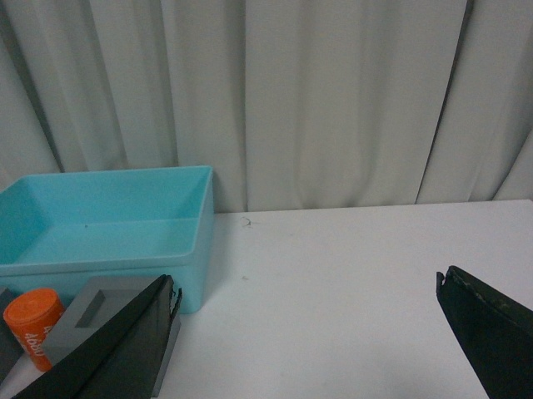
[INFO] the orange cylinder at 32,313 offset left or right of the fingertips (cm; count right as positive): -24.0
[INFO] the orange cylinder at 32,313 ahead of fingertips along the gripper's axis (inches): 5.8
